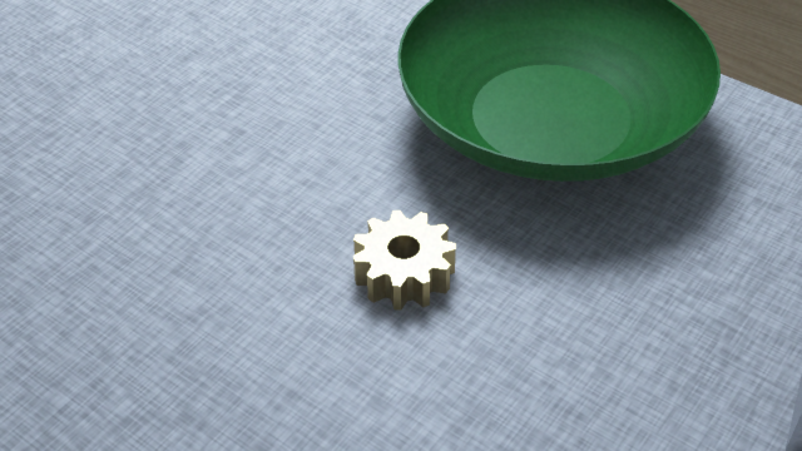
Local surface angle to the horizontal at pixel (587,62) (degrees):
28
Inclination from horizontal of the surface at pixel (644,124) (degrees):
28
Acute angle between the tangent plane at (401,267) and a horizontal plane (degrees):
0
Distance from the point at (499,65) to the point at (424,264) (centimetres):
15
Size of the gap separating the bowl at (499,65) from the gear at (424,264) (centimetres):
3
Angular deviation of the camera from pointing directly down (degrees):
44
